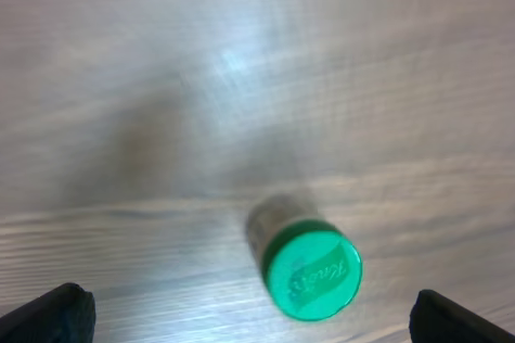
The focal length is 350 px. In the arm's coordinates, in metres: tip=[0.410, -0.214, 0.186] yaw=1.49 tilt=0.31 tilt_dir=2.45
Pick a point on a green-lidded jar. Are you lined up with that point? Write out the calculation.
Green-lidded jar: pixel (305, 252)
Spot straight below the gripper: (204, 174)
Gap right in the image ≈ 0.057 m
Gap up in the image ≈ -0.035 m
Image right, in the arm's axes = (cos(yaw), sin(yaw)) = (cos(1.49), sin(1.49)) = (0.081, 0.997)
Image up, in the arm's axes = (-sin(yaw), cos(yaw)) = (-0.997, 0.081)
Move = gap right × image right + gap up × image up = 0.057 × (0.081, 0.997) + (-0.035) × (-0.997, 0.081) = (0.040, 0.054) m
Goal = tip + move = (0.410, -0.214) + (0.040, 0.054) = (0.450, -0.160) m
Length of the move = √(0.040² + 0.054²) = 0.067 m
Lined up (within 0.02 m)? 0.067 ≥ 0.02, so no
